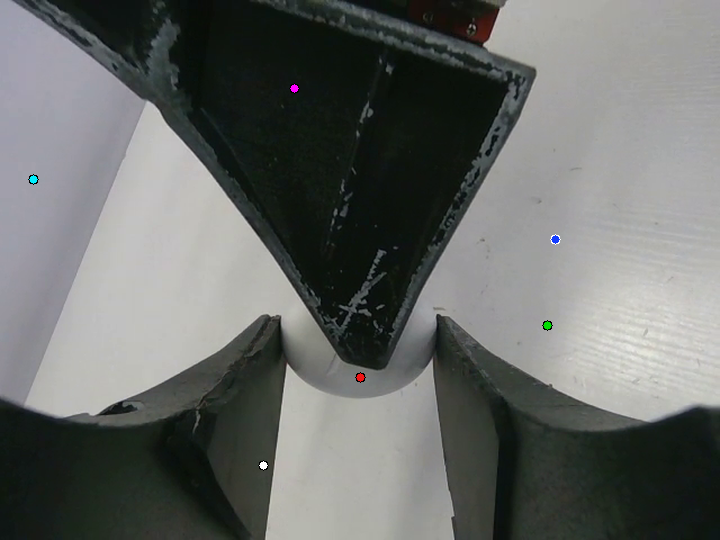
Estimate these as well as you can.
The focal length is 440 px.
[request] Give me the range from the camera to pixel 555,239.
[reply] 27 cm
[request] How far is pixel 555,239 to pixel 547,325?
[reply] 5 cm
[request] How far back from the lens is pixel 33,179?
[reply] 51 cm
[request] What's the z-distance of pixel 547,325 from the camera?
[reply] 26 cm
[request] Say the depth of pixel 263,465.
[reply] 12 cm
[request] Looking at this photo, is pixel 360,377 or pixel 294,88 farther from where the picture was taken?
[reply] pixel 360,377
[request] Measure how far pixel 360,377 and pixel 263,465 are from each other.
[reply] 4 cm
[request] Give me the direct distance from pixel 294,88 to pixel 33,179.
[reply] 57 cm
